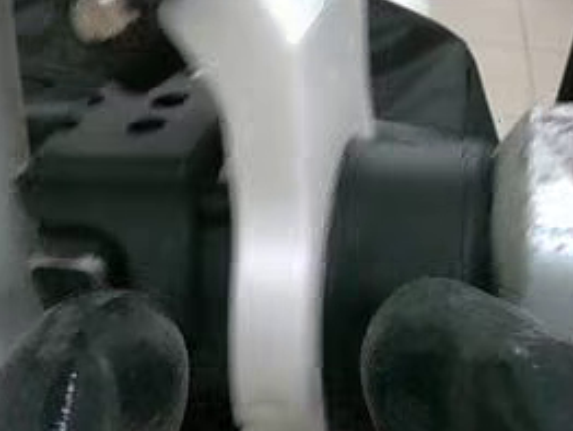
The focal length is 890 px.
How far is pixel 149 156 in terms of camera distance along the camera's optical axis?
0.123 meters

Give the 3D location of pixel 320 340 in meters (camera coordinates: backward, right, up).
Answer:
(-0.118, 0.004, -0.017)

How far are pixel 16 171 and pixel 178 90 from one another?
0.095 ft

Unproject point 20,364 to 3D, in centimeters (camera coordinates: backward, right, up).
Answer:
(-7.5, -2.3, -1.3)

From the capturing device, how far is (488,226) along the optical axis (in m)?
0.121

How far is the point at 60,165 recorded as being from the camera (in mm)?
127

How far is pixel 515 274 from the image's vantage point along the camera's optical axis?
112 mm

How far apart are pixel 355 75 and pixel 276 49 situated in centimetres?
2.6

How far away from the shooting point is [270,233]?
0.376ft

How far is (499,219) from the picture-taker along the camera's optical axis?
0.393ft

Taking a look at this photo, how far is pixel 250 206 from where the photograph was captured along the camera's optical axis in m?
0.115

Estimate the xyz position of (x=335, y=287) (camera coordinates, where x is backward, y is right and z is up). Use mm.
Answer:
(-119, 6, -10)

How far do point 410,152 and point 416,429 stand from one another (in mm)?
45

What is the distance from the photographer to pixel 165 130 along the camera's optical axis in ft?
0.423

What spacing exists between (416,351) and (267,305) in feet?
0.083

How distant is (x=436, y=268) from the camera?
117 millimetres

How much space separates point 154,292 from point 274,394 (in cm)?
2.3
